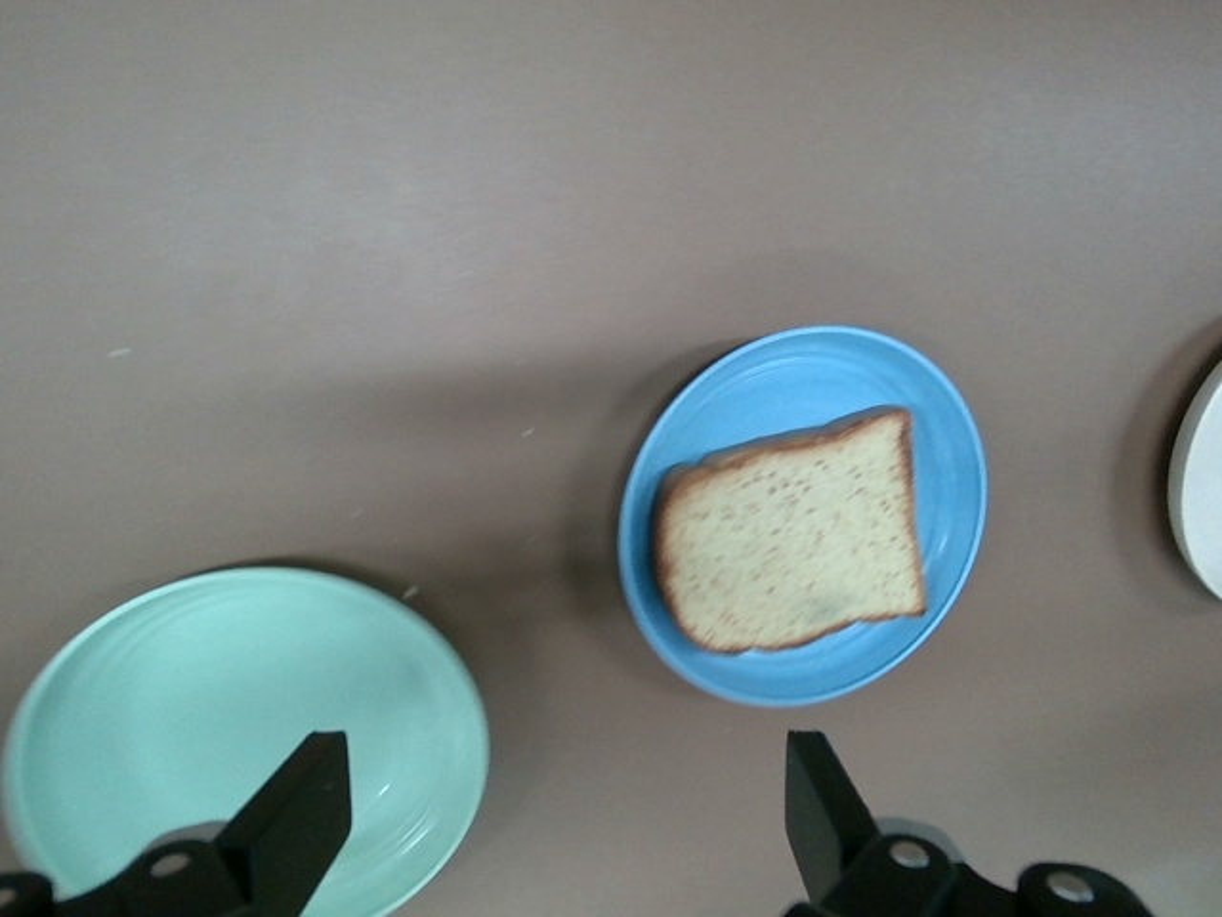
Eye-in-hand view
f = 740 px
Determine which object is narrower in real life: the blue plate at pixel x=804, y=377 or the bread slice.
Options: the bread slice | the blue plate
the bread slice
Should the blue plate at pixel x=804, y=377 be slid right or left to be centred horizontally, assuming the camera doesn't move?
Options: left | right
left
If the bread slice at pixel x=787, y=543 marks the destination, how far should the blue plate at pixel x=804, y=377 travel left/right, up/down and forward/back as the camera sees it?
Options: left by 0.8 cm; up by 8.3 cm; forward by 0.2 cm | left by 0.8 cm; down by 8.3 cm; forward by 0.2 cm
left by 0.8 cm; down by 8.3 cm; forward by 0.2 cm
